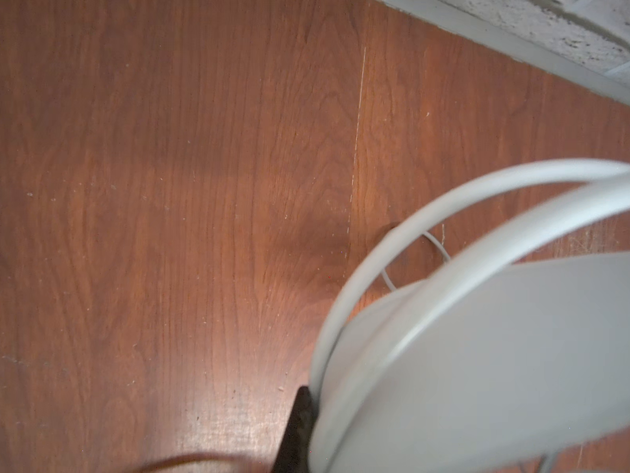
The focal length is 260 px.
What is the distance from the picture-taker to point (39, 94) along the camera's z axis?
15.7 cm

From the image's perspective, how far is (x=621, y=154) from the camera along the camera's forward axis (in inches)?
12.56

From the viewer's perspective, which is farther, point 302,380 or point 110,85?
point 302,380

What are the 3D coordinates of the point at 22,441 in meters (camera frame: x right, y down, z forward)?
(-0.176, 0.115, 0.158)

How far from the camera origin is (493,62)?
0.837 feet

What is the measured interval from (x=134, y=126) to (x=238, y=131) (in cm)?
6.2

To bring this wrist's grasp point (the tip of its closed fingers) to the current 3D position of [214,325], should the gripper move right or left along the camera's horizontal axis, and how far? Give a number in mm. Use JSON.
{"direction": "left", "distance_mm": 72}

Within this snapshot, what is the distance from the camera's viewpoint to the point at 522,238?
1.92 inches

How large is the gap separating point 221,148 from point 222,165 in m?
0.011

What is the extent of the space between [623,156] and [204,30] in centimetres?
47.3

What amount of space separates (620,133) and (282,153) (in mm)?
415

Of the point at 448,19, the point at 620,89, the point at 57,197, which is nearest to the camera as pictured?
the point at 57,197

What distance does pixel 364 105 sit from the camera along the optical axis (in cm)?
21.7

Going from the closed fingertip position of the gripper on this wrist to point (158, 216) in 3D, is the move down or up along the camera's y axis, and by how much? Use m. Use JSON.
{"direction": "up", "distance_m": 0.066}

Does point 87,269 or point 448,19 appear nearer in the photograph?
point 87,269

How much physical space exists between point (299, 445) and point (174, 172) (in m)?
0.169

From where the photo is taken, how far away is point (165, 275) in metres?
0.178

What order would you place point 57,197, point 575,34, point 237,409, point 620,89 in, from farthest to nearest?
point 620,89 > point 575,34 > point 237,409 > point 57,197

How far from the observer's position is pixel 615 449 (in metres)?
0.344

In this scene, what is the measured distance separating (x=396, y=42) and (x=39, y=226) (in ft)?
0.913

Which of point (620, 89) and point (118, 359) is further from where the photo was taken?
point (620, 89)

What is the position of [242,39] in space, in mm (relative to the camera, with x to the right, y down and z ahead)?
(-50, -127, 188)

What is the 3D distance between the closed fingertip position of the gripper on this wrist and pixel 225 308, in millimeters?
117

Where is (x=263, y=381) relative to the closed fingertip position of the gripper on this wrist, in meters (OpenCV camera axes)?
(-0.040, 0.049, 0.107)

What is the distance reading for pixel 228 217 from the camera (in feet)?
0.619

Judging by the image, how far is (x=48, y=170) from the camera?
159mm

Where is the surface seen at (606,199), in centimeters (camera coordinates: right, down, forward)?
(5.4, -0.6, 4.9)
